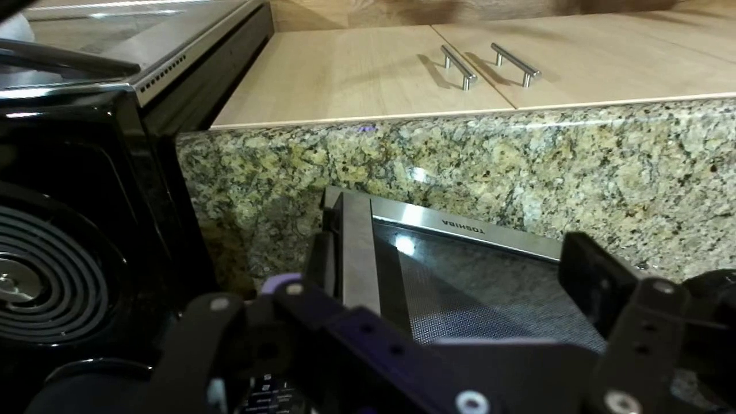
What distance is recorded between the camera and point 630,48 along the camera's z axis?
0.811 metres

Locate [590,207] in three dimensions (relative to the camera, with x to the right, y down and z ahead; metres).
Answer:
(0.264, -0.001, 0.508)

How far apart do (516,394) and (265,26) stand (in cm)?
113.3

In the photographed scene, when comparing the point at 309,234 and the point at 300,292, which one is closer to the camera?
the point at 300,292

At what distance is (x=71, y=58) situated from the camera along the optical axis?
41.3 cm

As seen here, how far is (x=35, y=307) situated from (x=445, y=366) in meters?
0.564

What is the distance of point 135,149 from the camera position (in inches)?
15.85

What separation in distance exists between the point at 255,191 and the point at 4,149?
0.734 feet

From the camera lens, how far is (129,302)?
1.581ft

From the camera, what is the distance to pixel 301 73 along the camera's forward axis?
76.5 centimetres

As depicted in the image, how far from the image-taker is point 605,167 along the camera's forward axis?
0.481 m

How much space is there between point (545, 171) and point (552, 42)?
540mm

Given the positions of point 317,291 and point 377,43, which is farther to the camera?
point 377,43

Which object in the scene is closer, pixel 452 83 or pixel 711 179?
pixel 711 179

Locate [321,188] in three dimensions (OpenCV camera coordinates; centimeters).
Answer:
(-5.5, -2.1, 46.8)

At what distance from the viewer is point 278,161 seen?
449 mm

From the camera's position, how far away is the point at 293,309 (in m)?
0.106
